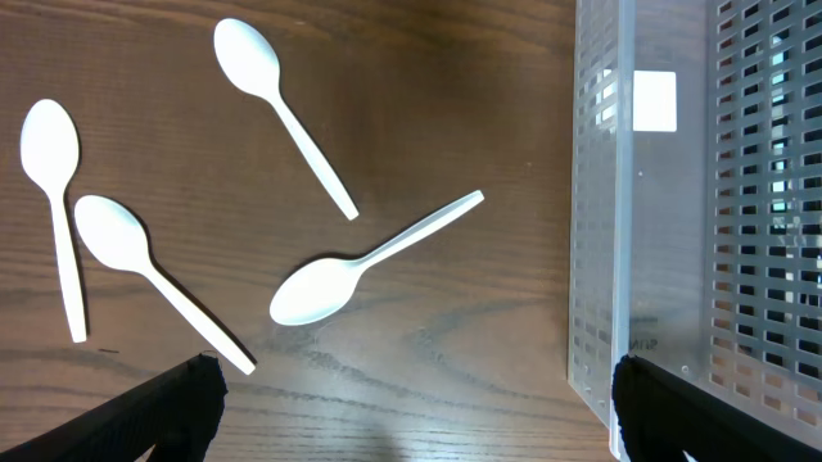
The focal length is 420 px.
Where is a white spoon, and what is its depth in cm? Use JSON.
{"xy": [112, 231], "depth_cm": 28.7}
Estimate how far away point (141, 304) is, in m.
0.289
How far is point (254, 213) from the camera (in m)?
0.294
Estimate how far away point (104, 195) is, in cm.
28.8
